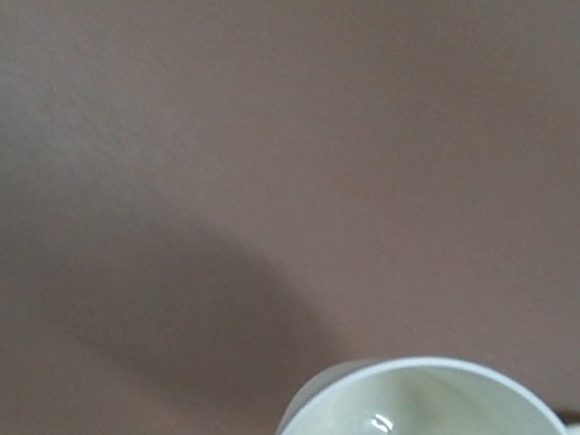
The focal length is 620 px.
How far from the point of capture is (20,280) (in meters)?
0.284

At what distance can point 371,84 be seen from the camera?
29.1 centimetres

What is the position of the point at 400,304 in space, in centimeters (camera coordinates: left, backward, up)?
(-5.0, -27.9, -4.0)

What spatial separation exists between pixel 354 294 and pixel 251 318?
48mm

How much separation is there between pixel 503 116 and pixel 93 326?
0.689 feet

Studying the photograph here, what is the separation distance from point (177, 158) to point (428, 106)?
0.383ft

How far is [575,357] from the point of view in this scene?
274mm

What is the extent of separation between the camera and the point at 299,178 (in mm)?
287

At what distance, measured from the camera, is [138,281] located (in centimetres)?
28.2

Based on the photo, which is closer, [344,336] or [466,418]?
[466,418]

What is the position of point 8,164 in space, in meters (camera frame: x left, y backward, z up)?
(0.129, -0.290, 0.024)

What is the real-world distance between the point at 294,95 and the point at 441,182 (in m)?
0.078

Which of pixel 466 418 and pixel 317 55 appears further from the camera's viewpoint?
pixel 317 55

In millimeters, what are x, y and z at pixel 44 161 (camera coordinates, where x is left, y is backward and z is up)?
(112, -290, 25)

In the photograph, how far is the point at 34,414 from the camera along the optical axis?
27.6 cm

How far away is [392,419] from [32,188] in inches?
7.59

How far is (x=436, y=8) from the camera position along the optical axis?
29.5 centimetres

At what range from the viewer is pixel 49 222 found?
287 millimetres

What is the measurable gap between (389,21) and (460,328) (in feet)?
0.473

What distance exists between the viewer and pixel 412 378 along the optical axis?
198 mm
